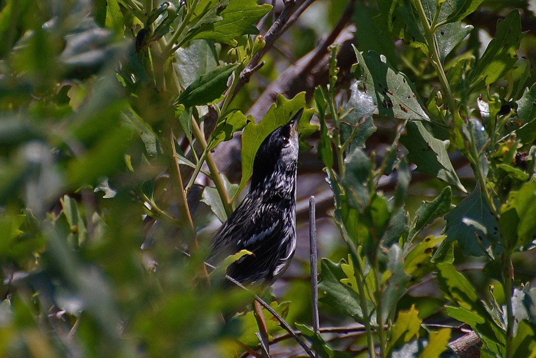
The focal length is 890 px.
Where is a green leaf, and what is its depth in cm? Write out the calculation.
Position in the image: (267, 128)
Opposite edges: (236, 191), (302, 91)
Size in the image = √((302 − 236)² + (191 − 91)²) = 120 px
Physical size ≈ 5.9 cm
Distance = focal length × physical size ÷ size in the image = 890 × 5.9 ÷ 120 = 43.8 cm
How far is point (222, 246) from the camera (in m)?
0.580
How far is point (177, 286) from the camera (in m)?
0.258
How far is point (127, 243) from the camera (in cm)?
25.4
